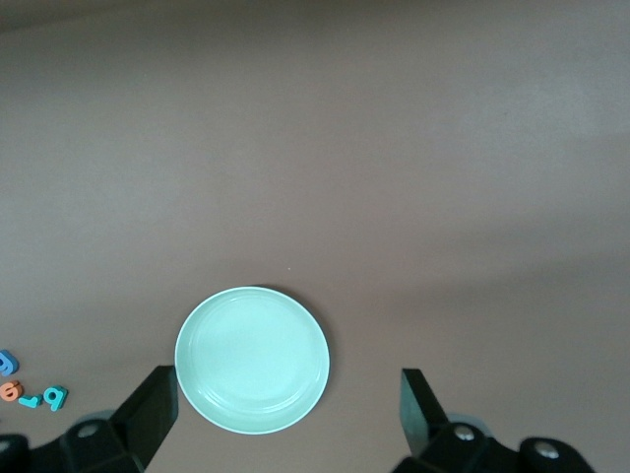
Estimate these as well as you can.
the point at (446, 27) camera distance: 46 cm.
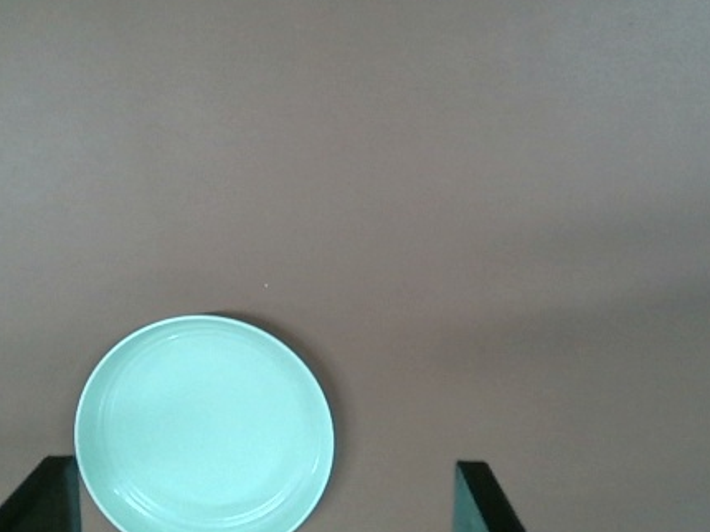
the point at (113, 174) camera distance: 48 cm.
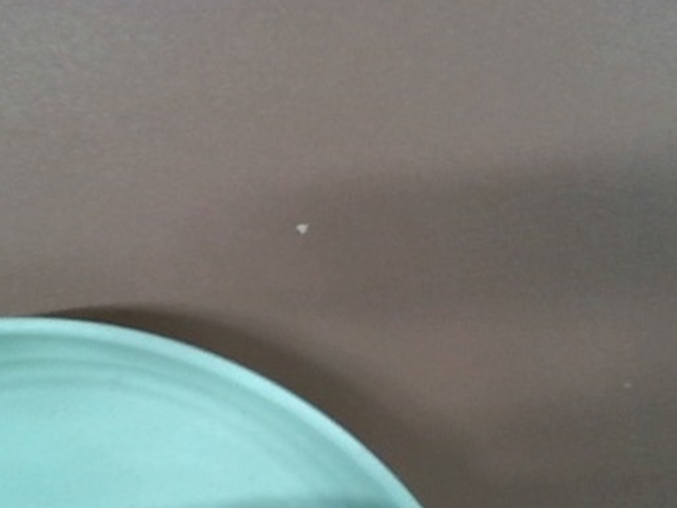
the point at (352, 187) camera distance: 17 cm.
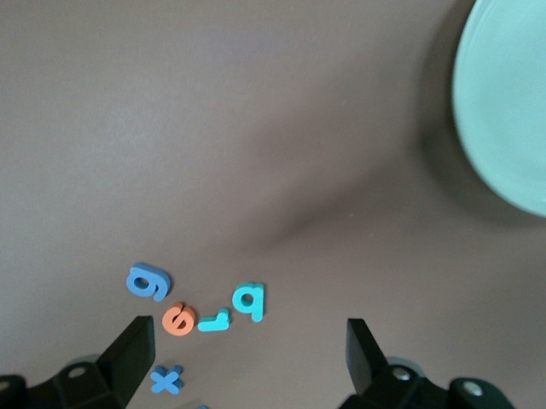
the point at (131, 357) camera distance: 13 cm.
